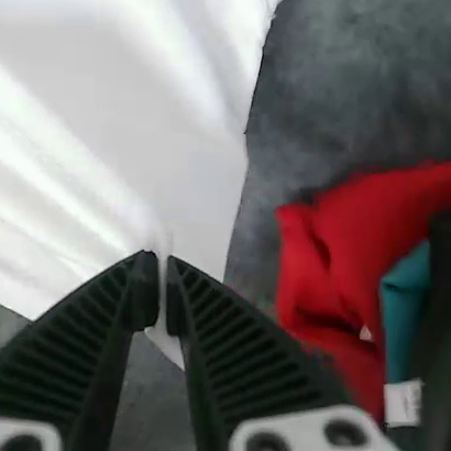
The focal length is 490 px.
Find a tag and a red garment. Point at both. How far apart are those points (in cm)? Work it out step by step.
Tag: at (402, 396), depth ~ 16.9 cm
Red garment: at (343, 241), depth ~ 20.0 cm
Difference across the image ~ 5.0 cm
Depth difference = 20.0 - 16.9 = 3.1 cm
Distance = sqrt(difference across the image**2 + depth difference**2) = sqrt(5.0**2 + 3.1**2) = 5.9 cm
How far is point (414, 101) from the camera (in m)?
0.23
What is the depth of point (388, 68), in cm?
22.9
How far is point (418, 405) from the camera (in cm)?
16.9
